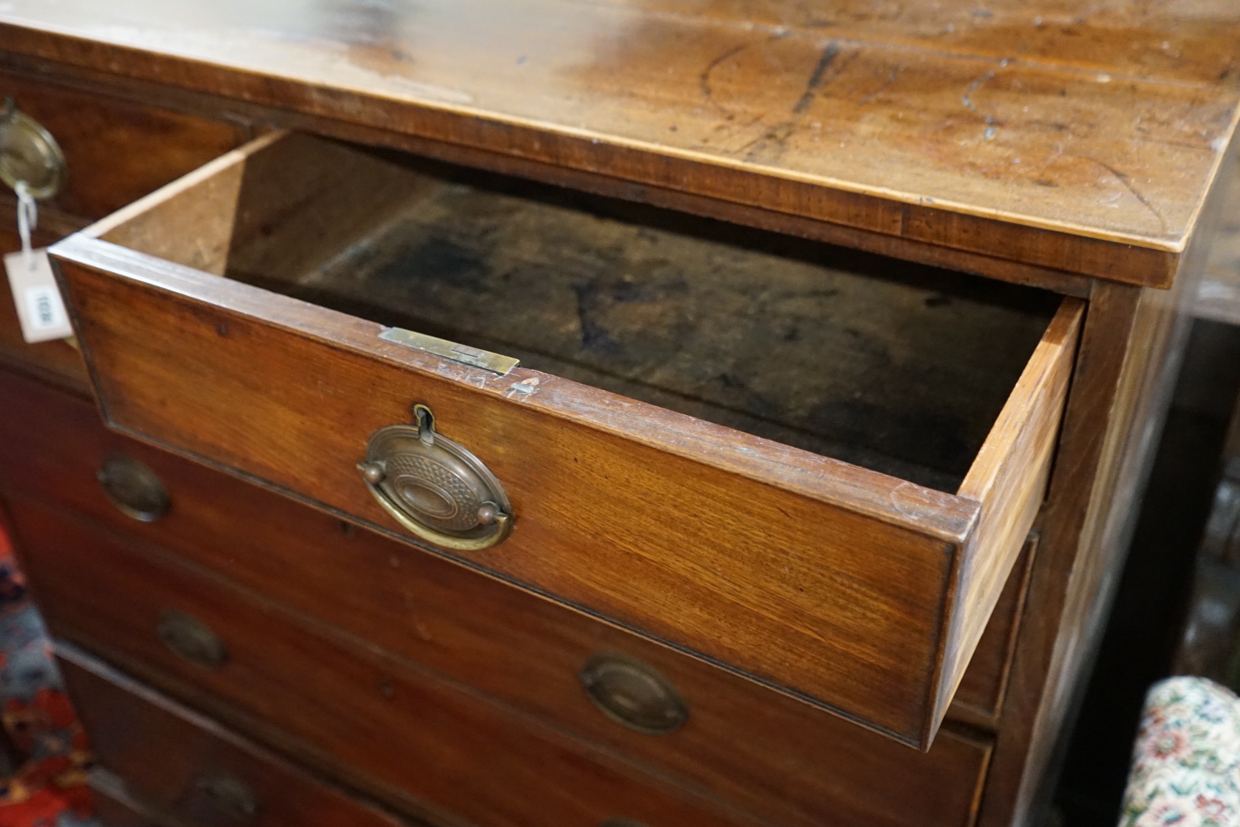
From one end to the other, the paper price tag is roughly 57 mm.
